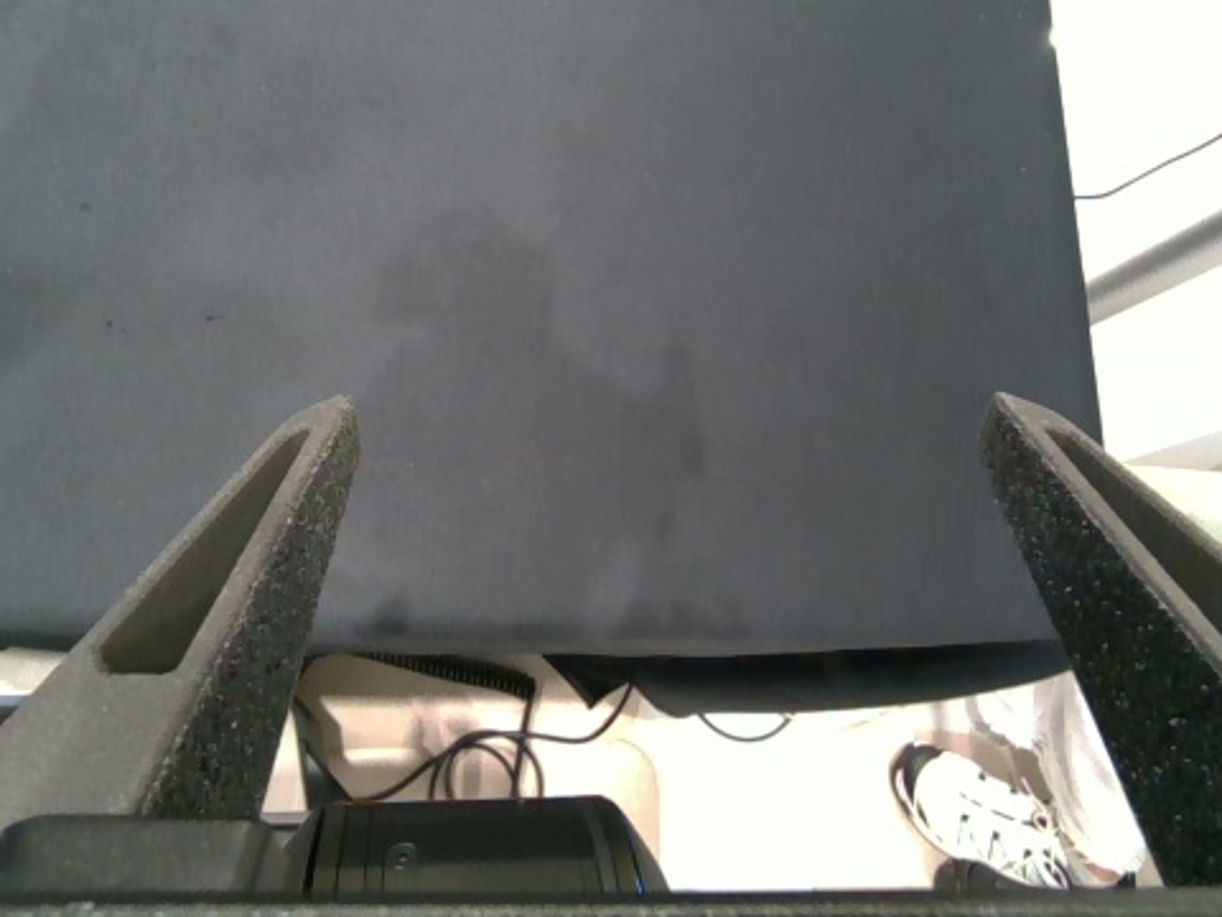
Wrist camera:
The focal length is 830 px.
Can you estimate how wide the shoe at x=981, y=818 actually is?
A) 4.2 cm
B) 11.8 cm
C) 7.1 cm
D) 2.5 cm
B
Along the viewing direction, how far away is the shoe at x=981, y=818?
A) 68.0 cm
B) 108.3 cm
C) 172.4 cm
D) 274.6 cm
B
